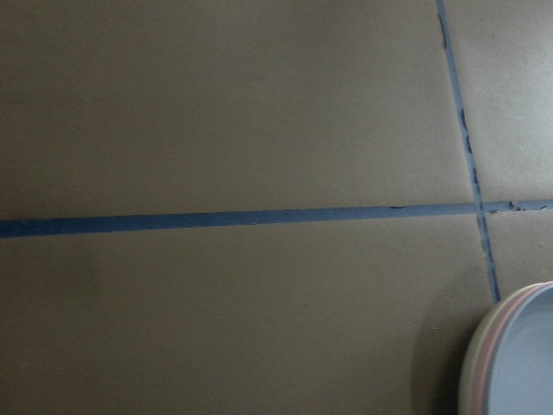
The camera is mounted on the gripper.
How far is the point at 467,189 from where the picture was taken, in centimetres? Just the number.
40.7
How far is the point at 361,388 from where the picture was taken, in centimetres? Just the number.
32.3
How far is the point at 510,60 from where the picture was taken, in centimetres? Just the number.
46.9
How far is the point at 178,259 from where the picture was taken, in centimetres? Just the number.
28.2
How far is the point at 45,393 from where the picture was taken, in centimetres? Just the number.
23.9
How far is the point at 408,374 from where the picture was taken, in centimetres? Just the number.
34.3
